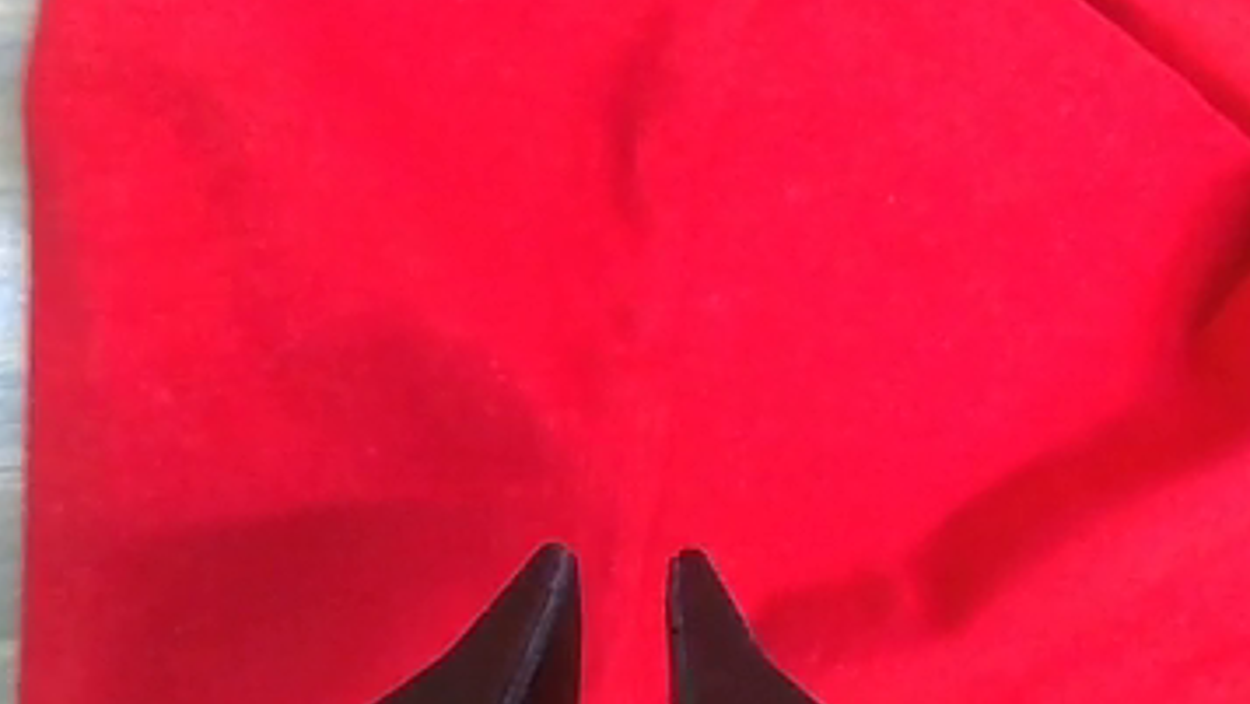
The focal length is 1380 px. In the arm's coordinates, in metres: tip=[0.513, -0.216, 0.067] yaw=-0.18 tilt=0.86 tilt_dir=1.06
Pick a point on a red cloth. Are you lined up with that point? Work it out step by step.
Red cloth: pixel (1034, 99)
Where the gripper would land if lowered straight down: (532, 527)
Offset right in the picture ≈ 0.080 m
Offset up in the picture ≈ 0.060 m
Picture right, in the arm's axes = (cos(yaw), sin(yaw)) = (cos(-0.18), sin(-0.18)) = (0.984, -0.179)
Picture up, in the arm's axes = (-sin(yaw), cos(yaw)) = (0.179, 0.984)
Move = offset right · picture right + offset up · picture up = 0.080 · (0.984, -0.179) + 0.060 · (0.179, 0.984) = (0.089, 0.045) m
New position = tip + move = (0.513, -0.216) + (0.089, 0.045) = (0.602, -0.171) m
Length of the move = √(0.089² + 0.045²) = 0.100 m
Lined up (within 0.02 m)? 0.100 ≥ 0.02, so no
